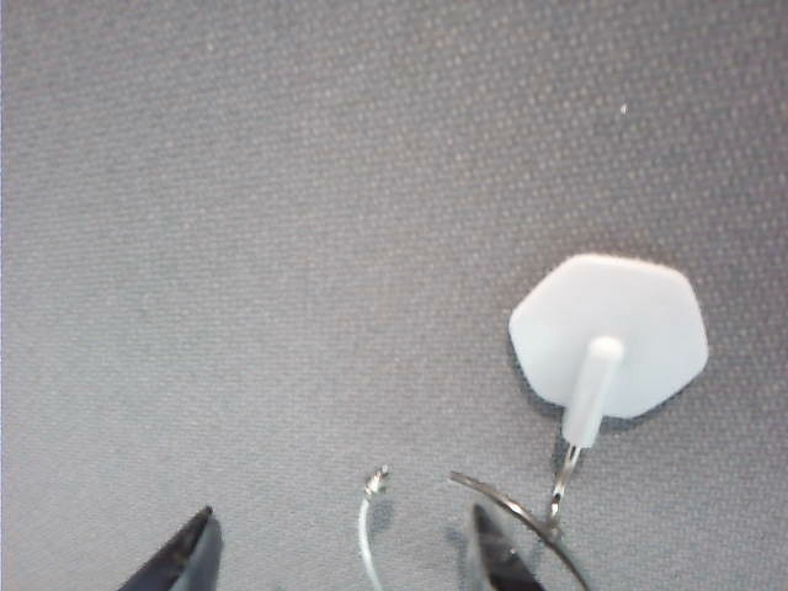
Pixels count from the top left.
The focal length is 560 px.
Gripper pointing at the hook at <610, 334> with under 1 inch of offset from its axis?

no

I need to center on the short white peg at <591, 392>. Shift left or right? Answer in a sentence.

From the hand's current position, the short white peg at <591, 392> is to the right.

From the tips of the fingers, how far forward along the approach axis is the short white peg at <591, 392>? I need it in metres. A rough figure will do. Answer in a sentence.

The forward distance from the fingertips along the gripper's pointing direction to the short white peg at <591, 392> is 0.01 metres.

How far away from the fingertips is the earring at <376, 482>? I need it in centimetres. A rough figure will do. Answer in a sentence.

From the fingertips, the distance to the earring at <376, 482> comes to 3 centimetres.

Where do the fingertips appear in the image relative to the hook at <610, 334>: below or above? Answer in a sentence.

In the image, the fingertips are below the hook at <610, 334>.

